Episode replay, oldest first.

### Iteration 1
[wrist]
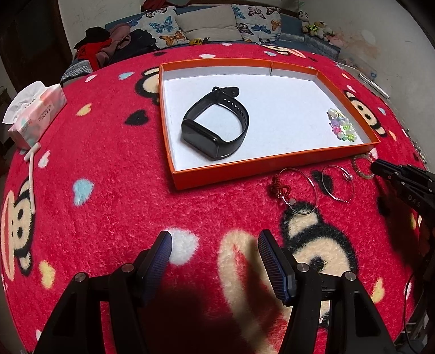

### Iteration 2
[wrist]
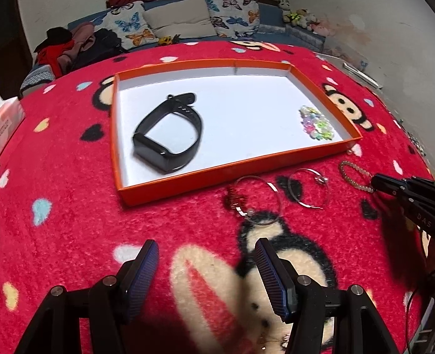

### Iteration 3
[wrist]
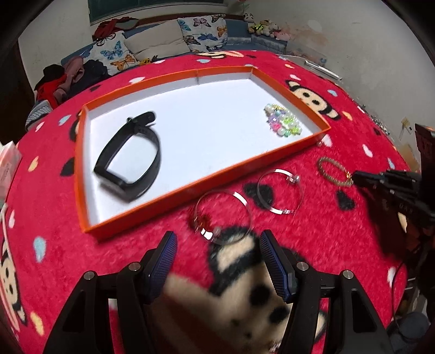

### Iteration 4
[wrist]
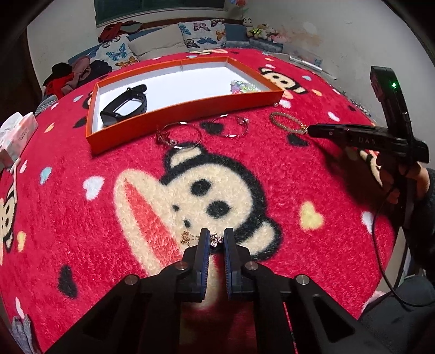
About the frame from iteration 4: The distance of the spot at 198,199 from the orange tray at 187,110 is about 11.6 centimetres.
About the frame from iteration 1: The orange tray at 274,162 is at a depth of 14.4 centimetres.
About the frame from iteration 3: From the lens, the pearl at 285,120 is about 20.6 centimetres away.
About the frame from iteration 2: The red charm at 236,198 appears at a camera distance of 16.1 centimetres.
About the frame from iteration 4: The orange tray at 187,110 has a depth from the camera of 18.9 centimetres.
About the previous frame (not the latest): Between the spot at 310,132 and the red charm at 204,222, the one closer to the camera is the red charm at 204,222.
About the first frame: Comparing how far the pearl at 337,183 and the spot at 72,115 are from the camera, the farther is the spot at 72,115.
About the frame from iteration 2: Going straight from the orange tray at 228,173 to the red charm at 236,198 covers 2.2 centimetres.
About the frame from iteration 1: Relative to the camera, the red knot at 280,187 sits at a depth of 14.9 centimetres.
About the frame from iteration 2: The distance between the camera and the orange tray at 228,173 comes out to 16.3 centimetres.
